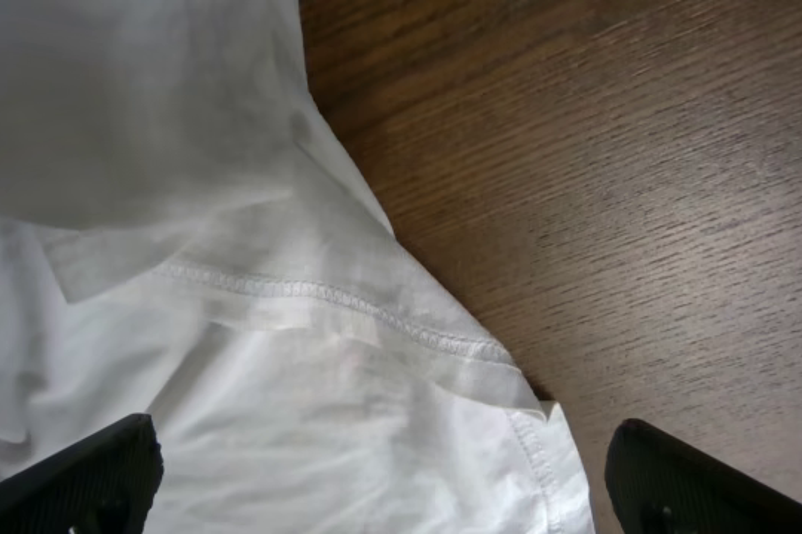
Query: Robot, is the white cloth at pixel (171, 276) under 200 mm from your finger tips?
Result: yes
